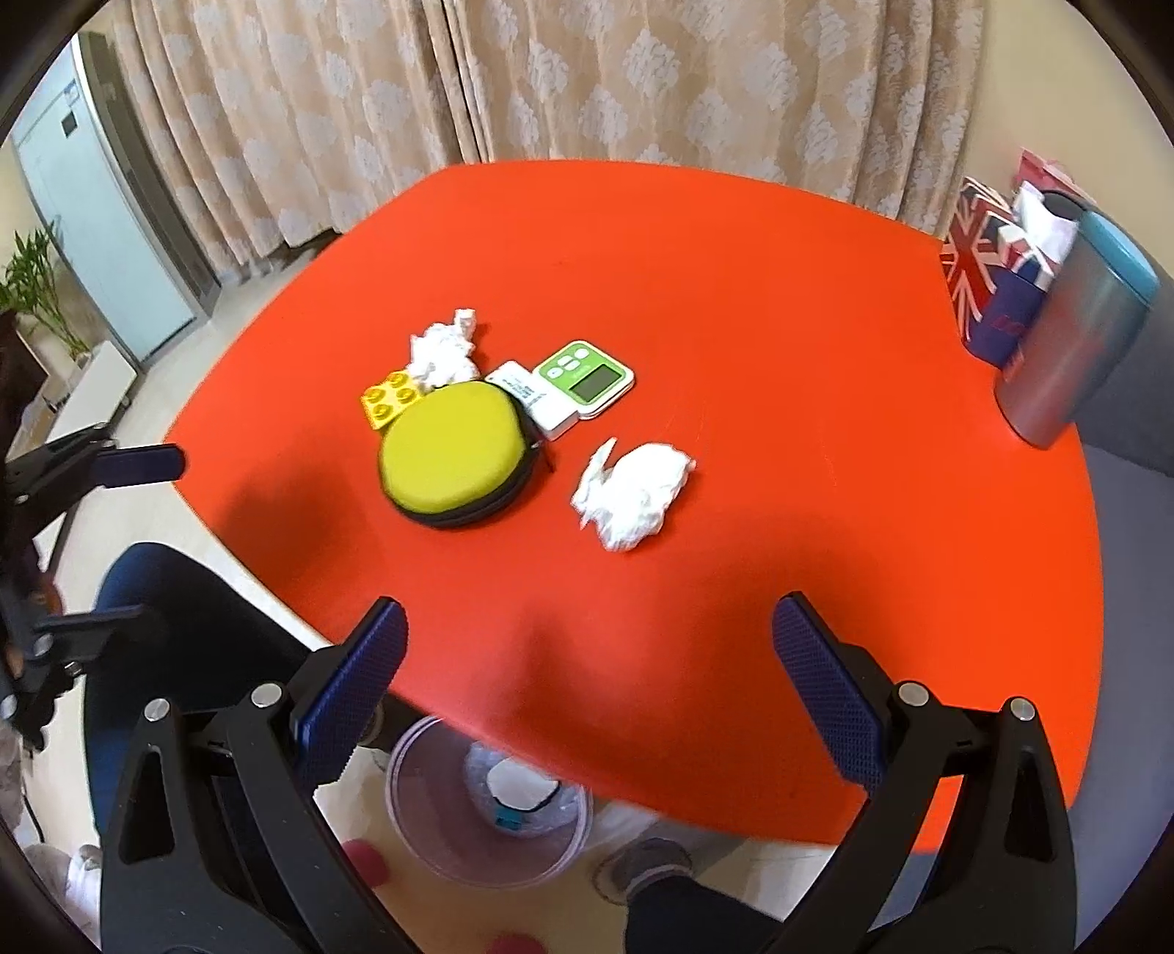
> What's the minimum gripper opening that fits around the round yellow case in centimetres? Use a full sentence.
A grasp on the round yellow case requires a jaw opening of about 7.6 centimetres.
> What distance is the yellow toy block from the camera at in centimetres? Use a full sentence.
From the lens, the yellow toy block is about 23.4 centimetres away.
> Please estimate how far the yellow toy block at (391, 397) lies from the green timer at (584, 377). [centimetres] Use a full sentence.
The real-world distance between the yellow toy block and the green timer is approximately 10.9 centimetres.
